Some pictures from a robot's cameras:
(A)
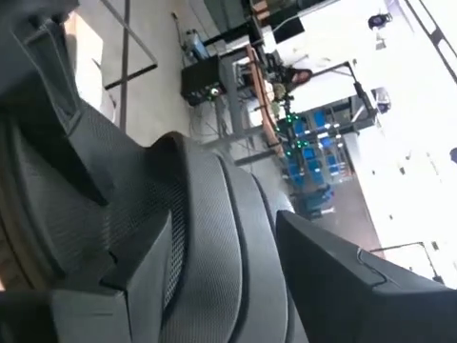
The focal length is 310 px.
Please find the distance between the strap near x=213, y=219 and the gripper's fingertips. about 0.7 cm
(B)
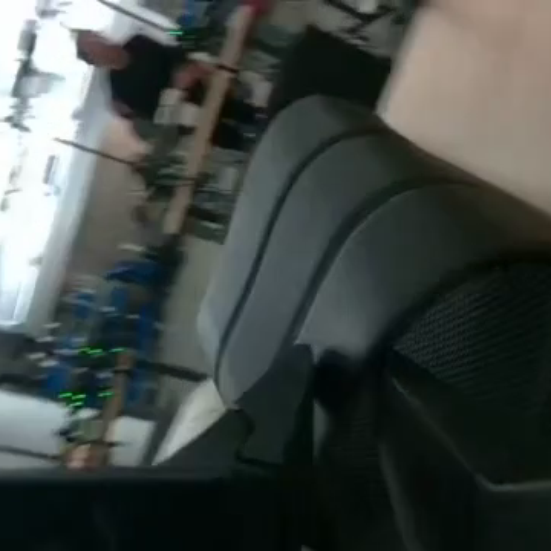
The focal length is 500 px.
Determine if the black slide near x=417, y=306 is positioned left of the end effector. no
